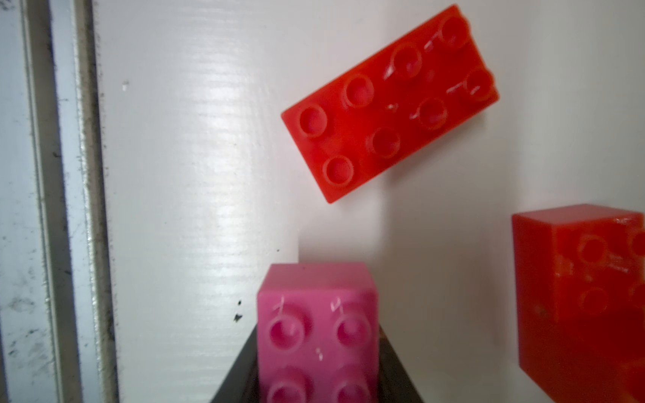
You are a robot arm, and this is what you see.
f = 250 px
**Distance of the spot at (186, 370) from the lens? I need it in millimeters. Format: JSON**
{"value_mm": 106}

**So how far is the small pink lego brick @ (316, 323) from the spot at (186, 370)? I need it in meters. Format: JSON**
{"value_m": 0.075}

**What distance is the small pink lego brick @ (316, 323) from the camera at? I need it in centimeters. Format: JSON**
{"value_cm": 6.8}

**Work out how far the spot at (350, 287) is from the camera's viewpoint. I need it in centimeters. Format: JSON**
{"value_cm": 7.0}

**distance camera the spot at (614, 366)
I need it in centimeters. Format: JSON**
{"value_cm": 7.4}

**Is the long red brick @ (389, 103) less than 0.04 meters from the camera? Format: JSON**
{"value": false}

